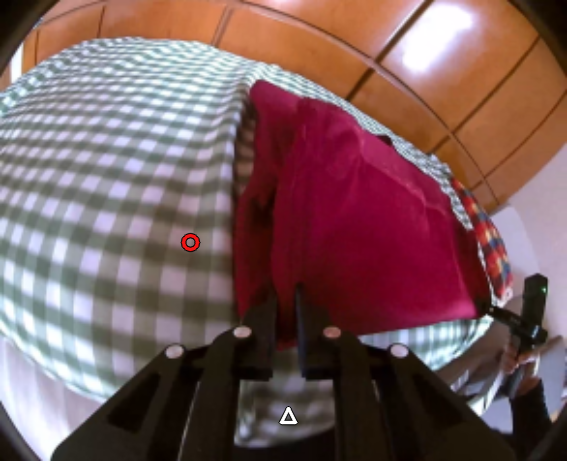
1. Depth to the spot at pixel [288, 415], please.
108 millimeters.
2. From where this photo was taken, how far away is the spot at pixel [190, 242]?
132 millimeters.
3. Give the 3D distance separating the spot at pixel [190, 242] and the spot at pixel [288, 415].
131 millimeters.
